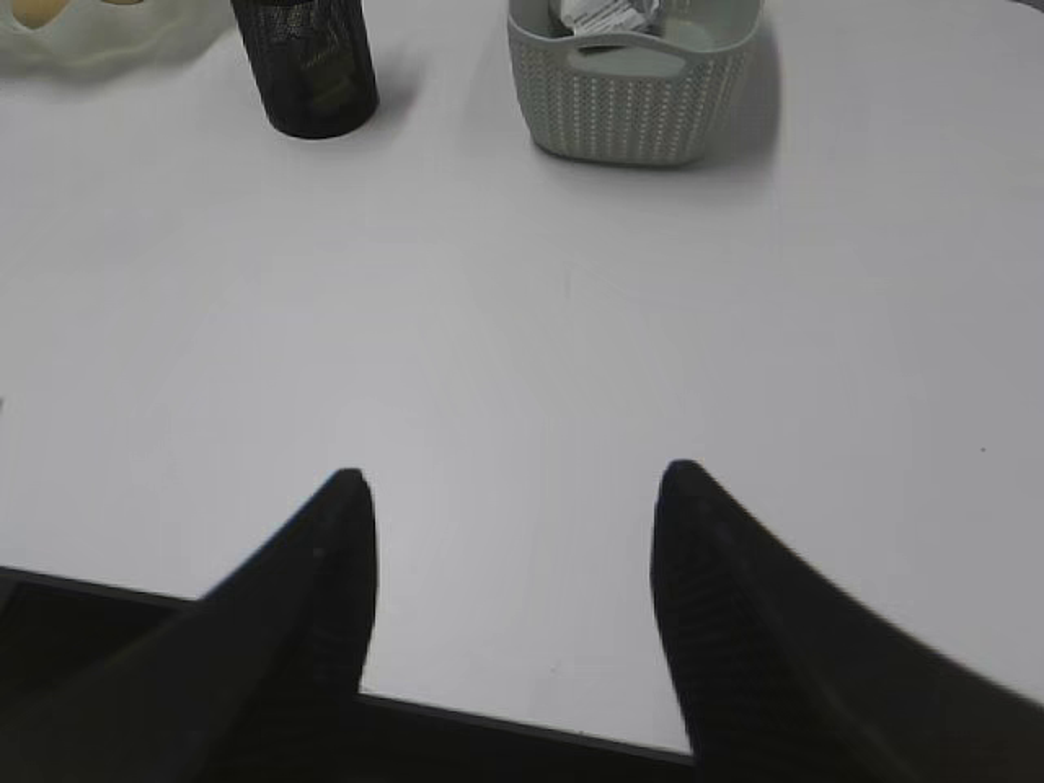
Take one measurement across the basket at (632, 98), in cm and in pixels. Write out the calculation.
Real size ≈ 13.3 cm
Edge pixels: (516, 83), (741, 83)
Size in the image = 741 − 516 = 225 px
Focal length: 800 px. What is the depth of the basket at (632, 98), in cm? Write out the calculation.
Distance = focal length × real size ÷ size in the image = 800 × 13.3 ÷ 225 = 47.3 cm
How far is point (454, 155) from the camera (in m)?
0.53
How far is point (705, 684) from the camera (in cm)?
9.7
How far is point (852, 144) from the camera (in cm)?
52.0
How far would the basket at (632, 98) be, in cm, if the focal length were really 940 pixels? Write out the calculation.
Distance = focal length × real size ÷ size in the image = 940 × 13.3 ÷ 225 = 55.6 cm
